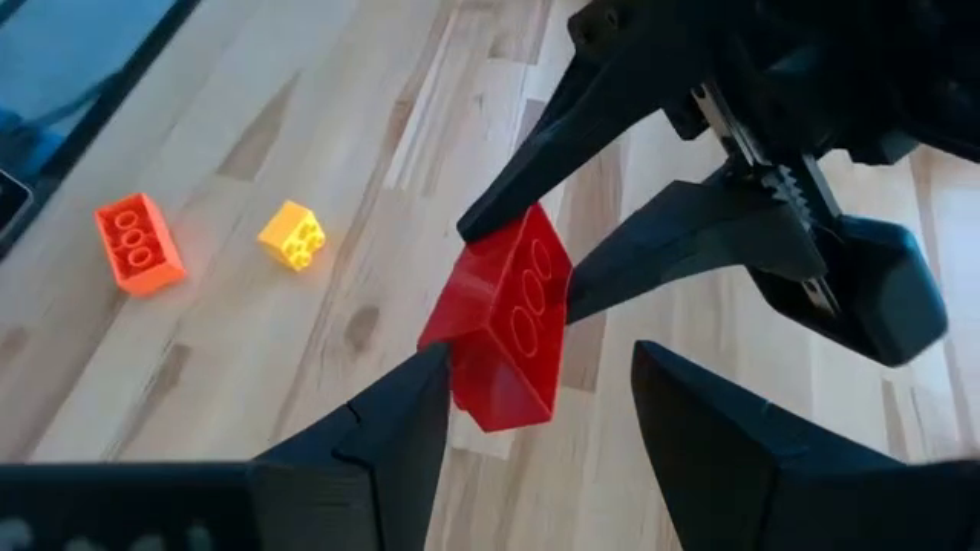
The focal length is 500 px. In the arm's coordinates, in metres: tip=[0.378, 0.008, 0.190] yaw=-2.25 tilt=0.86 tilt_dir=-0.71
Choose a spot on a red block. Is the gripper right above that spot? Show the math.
Red block: at (498, 316)
Where the gripper would land: (540, 379)
Offset right in the image: about -0.011 m
Offset up in the image: about 0.012 m
Image right, in the arm's axes = (cos(yaw), sin(yaw)) = (cos(-2.25), sin(-2.25)) = (-0.628, -0.778)
Image up, in the arm's axes = (-sin(yaw), cos(yaw)) = (0.778, -0.628)
Move = offset right * image right + offset up * image up = -0.011 * (-0.628, -0.778) + 0.012 * (0.778, -0.628) = (0.016, 0.001) m
Target = tip + move = (0.378, 0.008) + (0.016, 0.001) = (0.394, 0.009) m
Distance to move = sqrt(0.016^2 + 0.001^2) = 0.016 m
Lined up (within 0.02 m)? 0.016 < 0.02, so yes
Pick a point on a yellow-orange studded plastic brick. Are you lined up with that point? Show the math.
Yellow-orange studded plastic brick: at (291, 238)
Where the gripper would land: (540, 379)
Offset right in the image: about -0.137 m
Offset up in the image: about 0.135 m
Image right, in the arm's axes = (cos(yaw), sin(yaw)) = (cos(-2.25), sin(-2.25)) = (-0.628, -0.778)
Image up, in the arm's axes = (-sin(yaw), cos(yaw)) = (0.778, -0.628)
Move = offset right * image right + offset up * image up = -0.137 * (-0.628, -0.778) + 0.135 * (0.778, -0.628) = (0.191, 0.022) m
Target = tip + move = (0.378, 0.008) + (0.191, 0.022) = (0.569, 0.030) m
Distance to move = sqrt(0.191^2 + 0.022^2) = 0.192 m
Lined up (within 0.02 m)? 0.192 >= 0.02, so no
